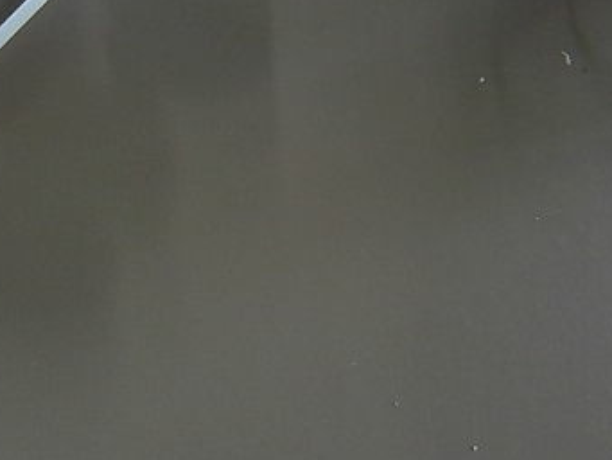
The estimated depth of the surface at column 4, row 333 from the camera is 16.4 inches.
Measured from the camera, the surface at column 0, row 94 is 17.0 inches away.
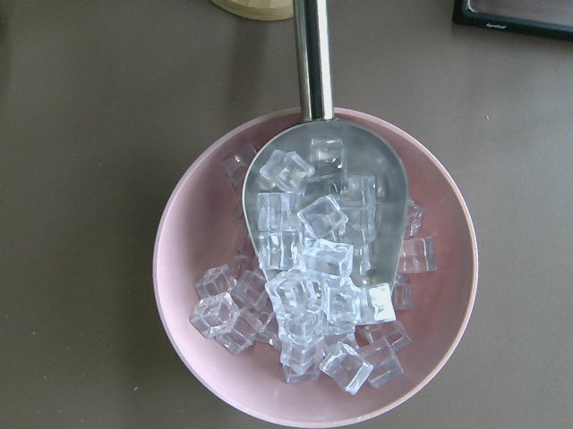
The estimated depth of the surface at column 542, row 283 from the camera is 14.0 inches.
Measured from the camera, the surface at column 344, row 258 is 9.8 inches away.
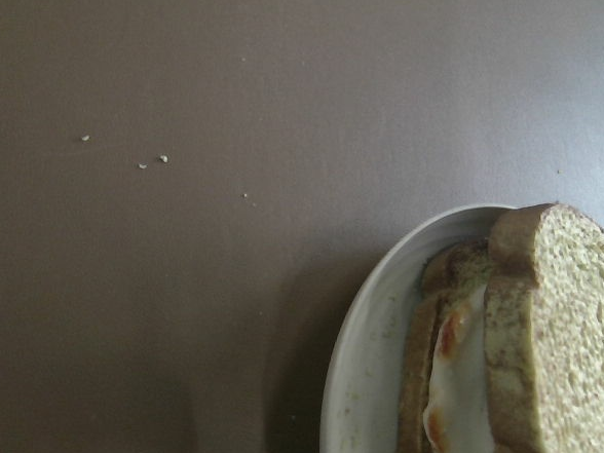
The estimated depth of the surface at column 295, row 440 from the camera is 7.3 inches.
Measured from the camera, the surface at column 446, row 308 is 8.0 inches away.
